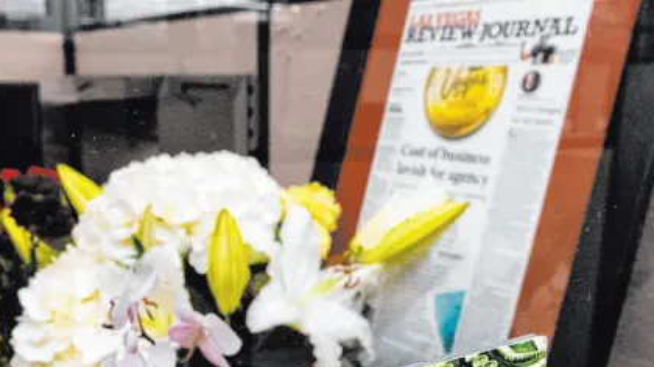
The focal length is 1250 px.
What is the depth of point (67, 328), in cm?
91.4
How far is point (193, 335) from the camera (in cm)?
91.1
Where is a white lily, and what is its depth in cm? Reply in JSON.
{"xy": [309, 297], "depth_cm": 97.1}
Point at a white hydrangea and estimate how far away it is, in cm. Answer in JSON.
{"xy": [182, 204], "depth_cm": 95.3}
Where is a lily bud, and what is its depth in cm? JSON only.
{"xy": [404, 234], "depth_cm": 109.6}
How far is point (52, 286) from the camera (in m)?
0.939
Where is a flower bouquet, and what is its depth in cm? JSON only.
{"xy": [170, 288], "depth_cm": 91.7}
